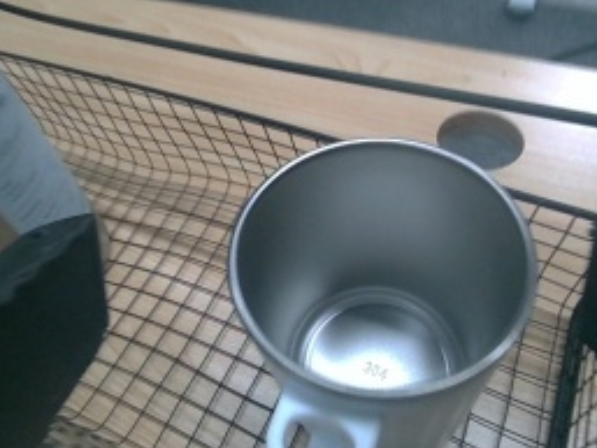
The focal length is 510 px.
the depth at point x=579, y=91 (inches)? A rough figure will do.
That's 13in.
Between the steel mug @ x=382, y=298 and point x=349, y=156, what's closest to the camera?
The closer one is point x=349, y=156.
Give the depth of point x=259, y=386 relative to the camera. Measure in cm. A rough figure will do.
23cm from the camera.
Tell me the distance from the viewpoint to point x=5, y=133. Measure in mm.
196mm, roughly.
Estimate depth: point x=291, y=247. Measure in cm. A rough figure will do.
The depth is 19cm.
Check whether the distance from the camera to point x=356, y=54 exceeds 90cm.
no
